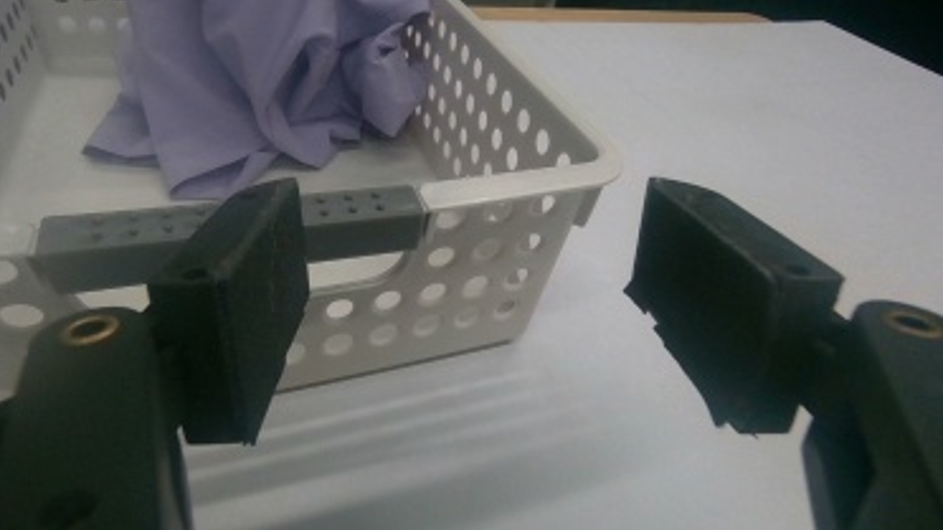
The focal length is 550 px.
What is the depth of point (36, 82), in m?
0.30
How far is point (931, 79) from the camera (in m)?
0.56
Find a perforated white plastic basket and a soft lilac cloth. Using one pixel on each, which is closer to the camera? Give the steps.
Perforated white plastic basket: at (16, 19), depth: about 28.5 cm
Soft lilac cloth: at (267, 67), depth: about 24.0 cm
Comparison: 24.0 < 28.5
Answer: soft lilac cloth
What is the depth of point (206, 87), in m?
0.25
